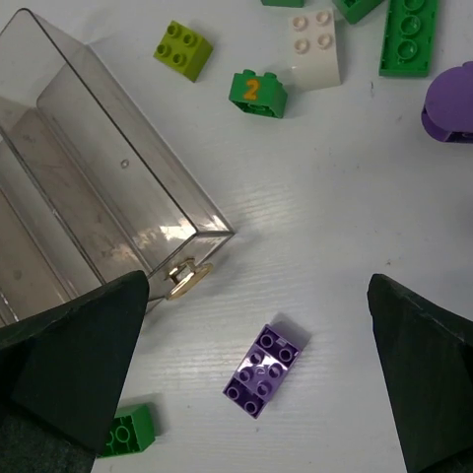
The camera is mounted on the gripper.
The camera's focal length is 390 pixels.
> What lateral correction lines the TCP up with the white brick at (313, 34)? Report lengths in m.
Right 0.034 metres.
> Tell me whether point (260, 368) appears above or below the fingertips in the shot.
Below.
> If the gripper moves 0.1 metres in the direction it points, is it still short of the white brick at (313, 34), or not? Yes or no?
Yes.
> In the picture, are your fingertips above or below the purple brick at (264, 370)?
Above.
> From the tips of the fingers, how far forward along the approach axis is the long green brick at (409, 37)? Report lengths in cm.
18.4 centimetres.
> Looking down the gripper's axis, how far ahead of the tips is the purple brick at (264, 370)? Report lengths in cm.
2.2 centimetres.
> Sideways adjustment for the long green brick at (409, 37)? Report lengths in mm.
Right 97 millimetres.
